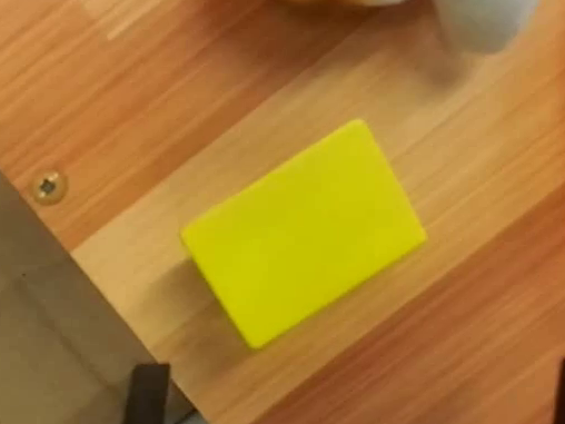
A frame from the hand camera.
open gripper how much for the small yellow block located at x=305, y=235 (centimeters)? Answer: 2.6 cm
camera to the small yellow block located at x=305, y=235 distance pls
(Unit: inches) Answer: 5.8 in
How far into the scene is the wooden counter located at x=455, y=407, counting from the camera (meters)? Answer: 0.196 m
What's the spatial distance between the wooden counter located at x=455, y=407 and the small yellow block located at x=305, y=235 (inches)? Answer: 2.9 in
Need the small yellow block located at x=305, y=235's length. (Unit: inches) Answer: 1.5 in
